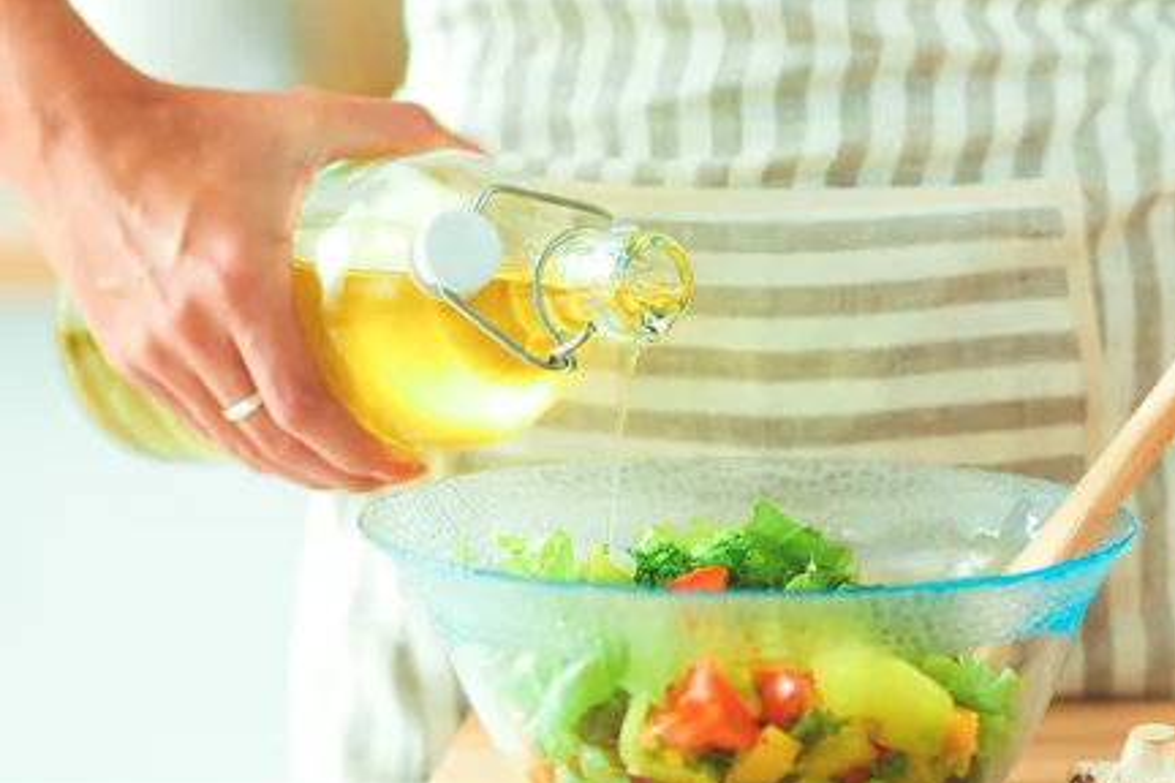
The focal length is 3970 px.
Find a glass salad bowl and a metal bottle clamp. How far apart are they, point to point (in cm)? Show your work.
Glass salad bowl: at (749, 637), depth ≈ 111.7 cm
Metal bottle clamp: at (477, 262), depth ≈ 114.1 cm
Difference across the image ≈ 13.3 cm
Depth difference = 114.1 − 111.7 = 2.4 cm
Distance = √(difference across the image² + depth difference²) = √(13.3² + 2.4²) = 13.5 cm
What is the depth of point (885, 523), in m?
1.284
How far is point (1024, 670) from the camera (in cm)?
115.9
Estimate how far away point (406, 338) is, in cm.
118.1
